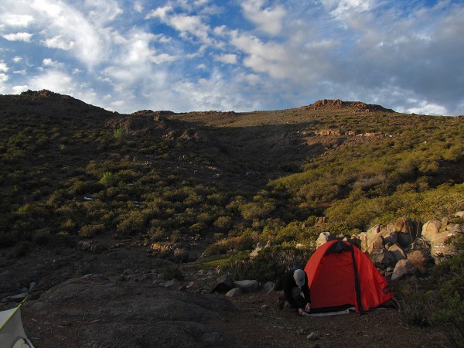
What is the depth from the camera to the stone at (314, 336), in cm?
513.7
